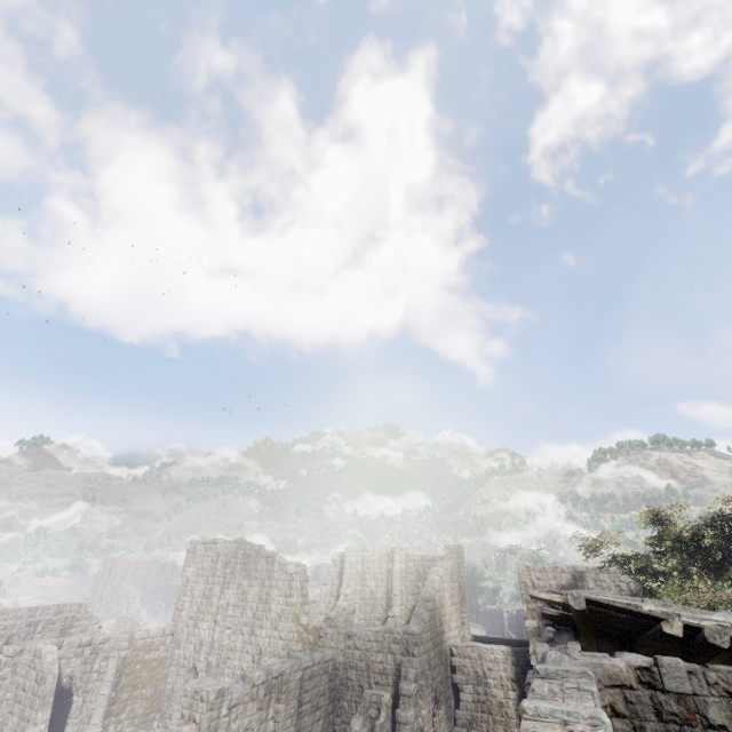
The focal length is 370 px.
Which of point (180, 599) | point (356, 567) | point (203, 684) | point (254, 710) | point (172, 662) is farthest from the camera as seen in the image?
point (356, 567)

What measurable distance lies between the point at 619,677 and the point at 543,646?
1.45 metres

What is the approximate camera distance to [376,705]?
16.0m

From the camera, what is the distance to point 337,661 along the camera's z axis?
21.5 metres

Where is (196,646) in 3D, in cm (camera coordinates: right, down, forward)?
(-1243, 2055, 2678)

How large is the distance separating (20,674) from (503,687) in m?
27.1

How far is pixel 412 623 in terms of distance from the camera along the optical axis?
68.8ft

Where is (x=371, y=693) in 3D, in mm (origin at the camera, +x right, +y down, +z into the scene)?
(229, 14563, 16266)

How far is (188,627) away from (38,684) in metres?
10.3

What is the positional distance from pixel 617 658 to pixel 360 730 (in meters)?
14.1

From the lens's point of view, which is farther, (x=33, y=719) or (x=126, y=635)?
(x=126, y=635)

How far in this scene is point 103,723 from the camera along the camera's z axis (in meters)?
22.4

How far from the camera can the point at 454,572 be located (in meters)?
28.2

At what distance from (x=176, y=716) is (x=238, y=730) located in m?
15.6

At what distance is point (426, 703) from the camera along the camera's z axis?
18.9 metres

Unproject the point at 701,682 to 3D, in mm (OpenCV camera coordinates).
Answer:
(5632, 5306, 6141)

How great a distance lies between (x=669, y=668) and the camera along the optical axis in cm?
632

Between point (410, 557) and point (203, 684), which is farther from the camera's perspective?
point (410, 557)

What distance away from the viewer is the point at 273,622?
974 inches

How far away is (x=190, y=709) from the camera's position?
45.9 ft

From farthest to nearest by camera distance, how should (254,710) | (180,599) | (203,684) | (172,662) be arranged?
(180,599), (172,662), (254,710), (203,684)

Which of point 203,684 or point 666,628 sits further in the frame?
point 203,684

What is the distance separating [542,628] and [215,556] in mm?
23851
